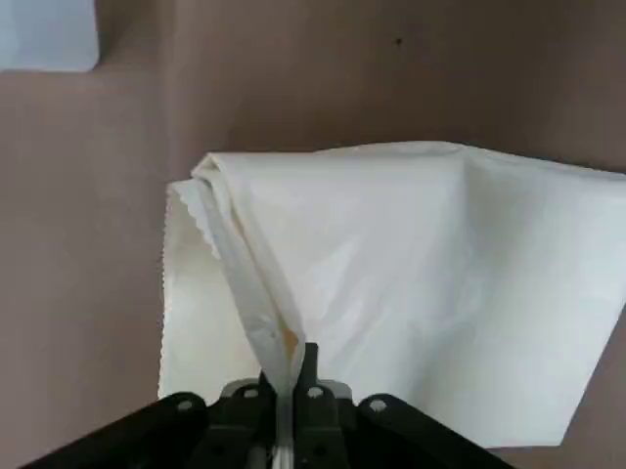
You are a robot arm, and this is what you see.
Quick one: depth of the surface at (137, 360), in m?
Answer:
0.284 metres
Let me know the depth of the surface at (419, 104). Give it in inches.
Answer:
9.7 inches
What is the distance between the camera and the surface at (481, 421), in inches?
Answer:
10.4 inches
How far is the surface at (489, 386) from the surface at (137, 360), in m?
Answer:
0.256 metres
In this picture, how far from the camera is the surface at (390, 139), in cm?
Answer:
25.3 centimetres
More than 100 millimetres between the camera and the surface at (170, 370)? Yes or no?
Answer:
Yes
